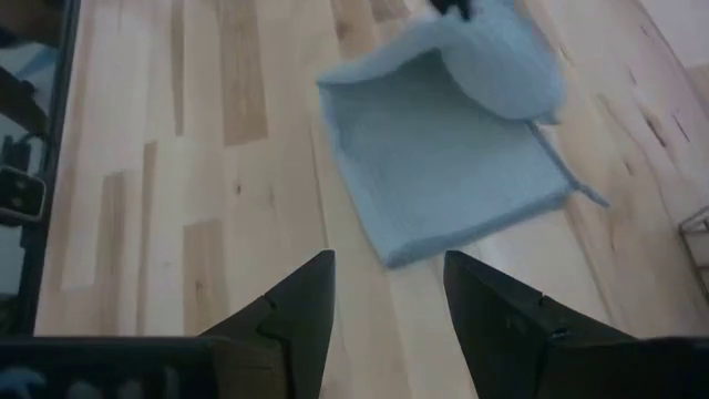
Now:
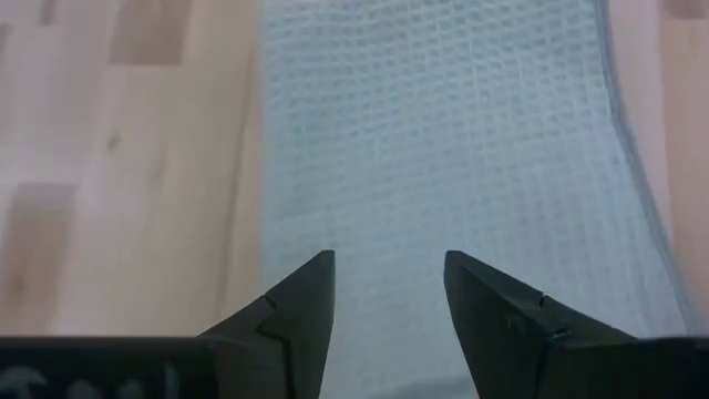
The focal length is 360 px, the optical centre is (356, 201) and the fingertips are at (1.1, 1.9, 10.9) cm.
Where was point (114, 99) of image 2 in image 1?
[232, 164]
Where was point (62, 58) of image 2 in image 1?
[195, 150]
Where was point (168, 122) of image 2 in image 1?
[269, 170]
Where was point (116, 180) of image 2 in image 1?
[246, 211]
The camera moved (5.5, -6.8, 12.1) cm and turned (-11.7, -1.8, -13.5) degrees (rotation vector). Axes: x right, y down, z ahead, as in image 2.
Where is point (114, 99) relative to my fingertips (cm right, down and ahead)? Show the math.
Same point in image 1: (232, 164)
Lens distortion: small
With the camera's turn undone = (232, 164) rotated by (11.7, 1.8, 13.5) degrees = (260, 60)
Shift in x = 260 − 114 = 146 px
Pixels from centre = 260 − 356 = -96 px
Depth = (focal length × move right − pixels from centre × move ahead) ÷ shift = (360 × 5.5 − (-96) × 12.1) ÷ 146 = (1980 − (-1161.6)) ÷ 146 = 3141.6 ÷ 146 = 21.5 cm
Right of the camera ≈ -14.6 cm
Down from the camera ≈ -6.2 cm
From the fingertips = (right, down, depth) − fingertips = (-14.6, -6.2, 21.5) − (1.1, 1.9, 10.9) = (-15.7, -8.1, 10.6) cm
Between the fingers? no
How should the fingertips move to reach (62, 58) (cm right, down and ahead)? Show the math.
Same point in image 1: (195, 150)
Lens distortion: small
With the camera's turn undone = (195, 150) rotated by (11.7, 1.8, 13.5) degrees = (225, 36)
Shift in x = 225 − 62 = 163 px
Pixels from centre = 225 − 356 = -131 px
Depth = (focal length × move right − pixels from centre × move ahead) ÷ shift = (360 × 5.5 − (-131) × 12.1) ÷ 163 = (1980 − (-1585.1)) ÷ 163 = 3565.1 ÷ 163 = 21.9 cm
Right of the camera ≈ -18.1 cm
Down from the camera ≈ -8.8 cm
From the fingertips = (right, down, depth) − fingertips = (-18.1, -8.8, 21.9) − (1.1, 1.9, 10.9) = (-19.2, -10.7, 11.0) cm
Between the fingers? no
